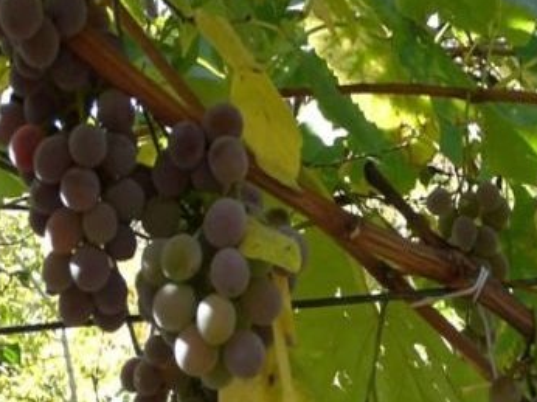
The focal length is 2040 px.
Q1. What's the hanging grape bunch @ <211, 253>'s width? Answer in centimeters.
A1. Something like 7.1 cm.

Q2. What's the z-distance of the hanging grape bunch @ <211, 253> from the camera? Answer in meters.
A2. Roughly 0.912 m.

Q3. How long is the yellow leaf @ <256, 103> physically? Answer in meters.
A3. That's around 0.096 m.

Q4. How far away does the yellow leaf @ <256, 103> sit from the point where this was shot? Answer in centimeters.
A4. Depth: 99.6 cm.

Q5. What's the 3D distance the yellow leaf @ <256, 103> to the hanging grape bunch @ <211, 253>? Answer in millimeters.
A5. It's about 113 mm.

